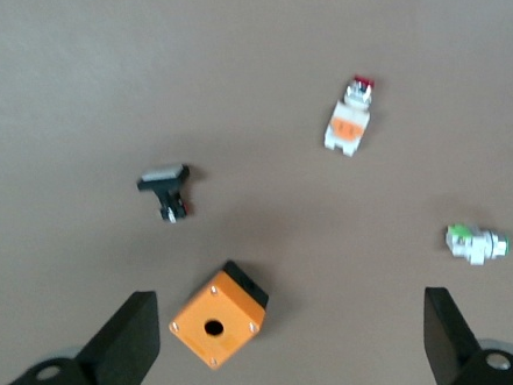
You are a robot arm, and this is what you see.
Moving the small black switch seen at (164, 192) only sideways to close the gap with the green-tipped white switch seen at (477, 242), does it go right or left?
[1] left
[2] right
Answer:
2
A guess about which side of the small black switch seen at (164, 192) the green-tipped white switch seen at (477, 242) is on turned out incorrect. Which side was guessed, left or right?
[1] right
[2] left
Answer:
2
